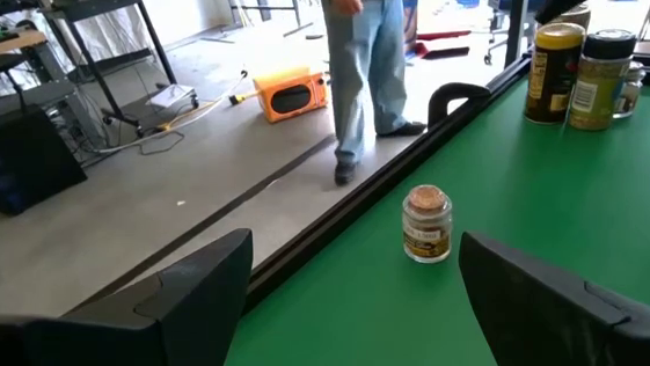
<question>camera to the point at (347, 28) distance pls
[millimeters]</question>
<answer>about 1509 millimeters</answer>
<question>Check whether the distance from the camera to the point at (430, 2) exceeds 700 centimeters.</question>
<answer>no</answer>
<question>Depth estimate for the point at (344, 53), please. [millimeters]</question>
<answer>about 1561 millimeters</answer>
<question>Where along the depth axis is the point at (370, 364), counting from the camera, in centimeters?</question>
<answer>about 26.3 centimeters</answer>
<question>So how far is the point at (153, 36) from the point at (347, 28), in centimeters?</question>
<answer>about 189.8 centimeters</answer>
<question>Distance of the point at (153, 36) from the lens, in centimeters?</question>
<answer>about 275.3 centimeters</answer>
